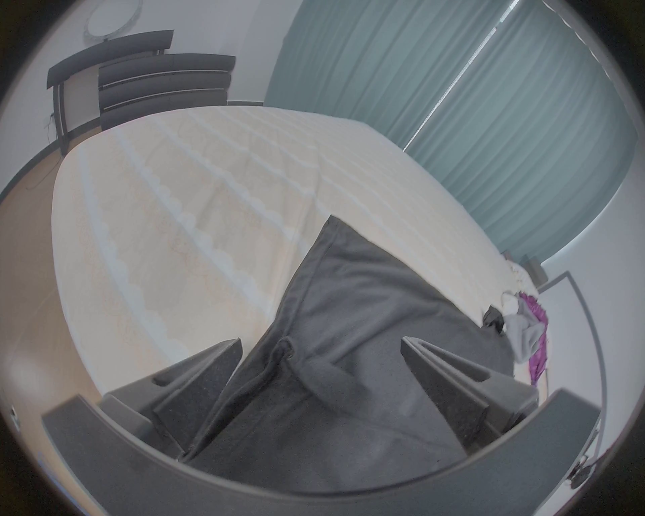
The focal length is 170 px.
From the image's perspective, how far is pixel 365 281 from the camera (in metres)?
0.192

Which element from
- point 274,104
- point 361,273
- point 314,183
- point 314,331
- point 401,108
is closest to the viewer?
point 314,331

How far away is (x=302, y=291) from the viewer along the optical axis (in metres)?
0.157

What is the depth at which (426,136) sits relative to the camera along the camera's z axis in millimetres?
1057

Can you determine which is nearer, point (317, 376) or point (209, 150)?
point (317, 376)

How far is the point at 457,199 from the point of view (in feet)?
3.875

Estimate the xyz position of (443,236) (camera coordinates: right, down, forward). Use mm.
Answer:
(324, -58, 407)

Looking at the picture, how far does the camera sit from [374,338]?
158 millimetres

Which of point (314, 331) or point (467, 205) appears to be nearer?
point (314, 331)

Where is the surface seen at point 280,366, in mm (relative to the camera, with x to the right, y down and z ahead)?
(-30, 77, 111)

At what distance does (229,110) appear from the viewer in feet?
1.049

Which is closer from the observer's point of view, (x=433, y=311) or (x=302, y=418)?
(x=302, y=418)

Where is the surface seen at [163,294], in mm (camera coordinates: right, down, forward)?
(-124, 28, 106)

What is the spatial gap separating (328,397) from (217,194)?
23.0 centimetres

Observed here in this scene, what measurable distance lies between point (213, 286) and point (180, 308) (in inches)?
1.25

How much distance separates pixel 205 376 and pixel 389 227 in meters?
0.309

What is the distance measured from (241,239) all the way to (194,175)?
0.117m

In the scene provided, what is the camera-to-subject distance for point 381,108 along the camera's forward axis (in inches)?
43.59

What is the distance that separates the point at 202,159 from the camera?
197mm

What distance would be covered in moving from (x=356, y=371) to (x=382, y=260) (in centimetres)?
13.7

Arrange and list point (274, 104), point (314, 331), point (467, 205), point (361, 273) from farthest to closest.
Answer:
point (274, 104), point (467, 205), point (361, 273), point (314, 331)

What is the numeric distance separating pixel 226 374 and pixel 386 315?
0.519 ft

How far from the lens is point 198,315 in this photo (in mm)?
112
